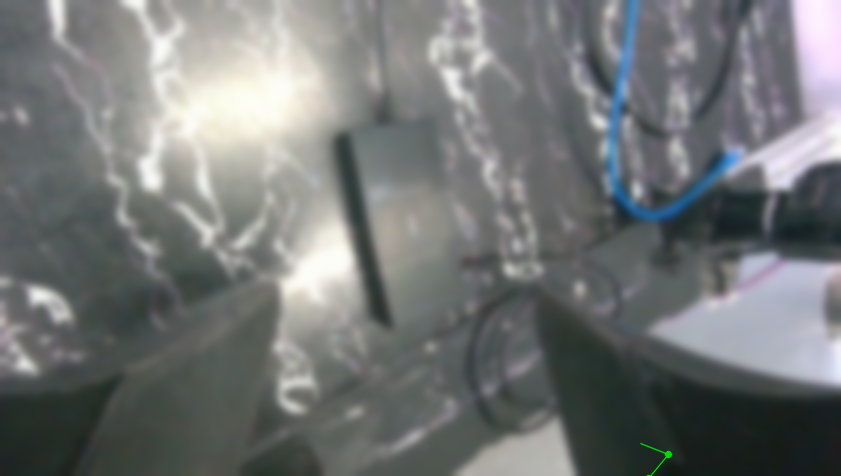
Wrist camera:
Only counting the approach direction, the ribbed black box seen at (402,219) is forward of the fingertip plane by 12 centimeters.
